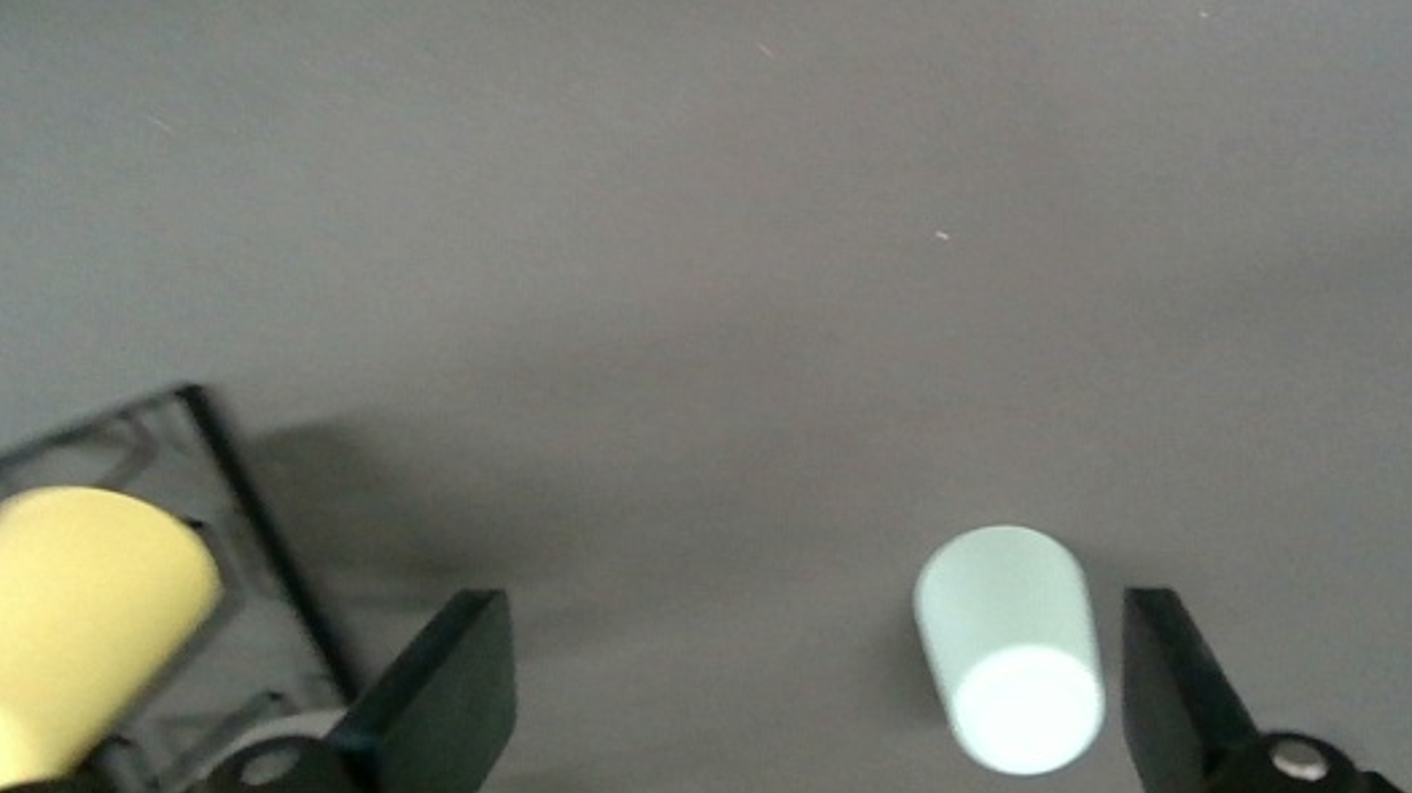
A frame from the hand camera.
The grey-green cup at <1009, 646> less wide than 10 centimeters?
Yes
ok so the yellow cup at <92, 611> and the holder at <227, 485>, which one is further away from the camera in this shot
The holder lies farther out.
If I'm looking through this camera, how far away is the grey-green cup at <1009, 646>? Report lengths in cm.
Somewhere near 39.1 centimeters.
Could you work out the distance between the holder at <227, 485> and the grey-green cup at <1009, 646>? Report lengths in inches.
Approximately 13.3 inches.
